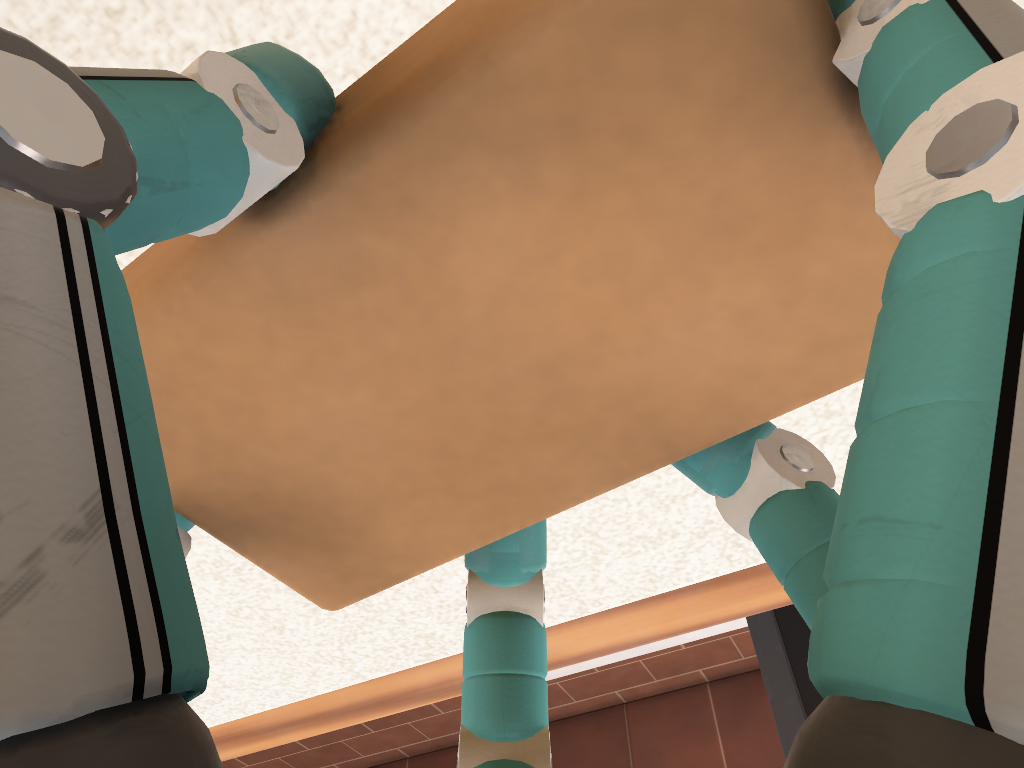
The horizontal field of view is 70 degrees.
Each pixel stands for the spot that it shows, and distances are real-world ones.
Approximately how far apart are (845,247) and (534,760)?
106 millimetres

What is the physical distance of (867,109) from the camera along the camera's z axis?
79 mm

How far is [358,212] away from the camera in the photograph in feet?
0.32

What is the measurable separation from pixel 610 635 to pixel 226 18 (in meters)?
0.42

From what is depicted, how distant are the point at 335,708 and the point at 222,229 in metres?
0.54

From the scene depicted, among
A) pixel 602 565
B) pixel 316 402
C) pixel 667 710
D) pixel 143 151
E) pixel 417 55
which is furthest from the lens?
pixel 667 710

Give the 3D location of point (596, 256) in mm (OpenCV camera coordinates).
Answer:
(12, -18, 103)

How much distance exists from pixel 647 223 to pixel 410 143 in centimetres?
3.3

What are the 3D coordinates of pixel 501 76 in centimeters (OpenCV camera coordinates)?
(-0.1, -3.7, 8.7)

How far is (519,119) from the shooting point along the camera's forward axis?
0.297 ft

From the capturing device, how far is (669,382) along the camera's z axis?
11.7cm

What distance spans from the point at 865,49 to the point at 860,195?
21 mm

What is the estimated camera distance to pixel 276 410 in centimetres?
12.2

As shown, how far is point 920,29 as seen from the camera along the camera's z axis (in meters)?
0.07

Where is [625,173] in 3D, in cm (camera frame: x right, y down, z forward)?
(1.5, -2.7, 9.5)

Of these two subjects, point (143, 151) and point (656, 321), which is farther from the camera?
point (656, 321)

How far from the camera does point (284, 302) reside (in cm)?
10.8

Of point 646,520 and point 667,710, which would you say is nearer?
point 646,520

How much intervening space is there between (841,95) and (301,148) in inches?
2.65

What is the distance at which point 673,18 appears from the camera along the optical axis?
3.27 inches

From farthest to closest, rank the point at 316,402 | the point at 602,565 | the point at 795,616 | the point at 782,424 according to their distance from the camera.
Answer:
1. the point at 795,616
2. the point at 602,565
3. the point at 782,424
4. the point at 316,402

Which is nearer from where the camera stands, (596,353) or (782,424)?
(596,353)

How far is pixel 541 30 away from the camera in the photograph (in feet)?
0.28
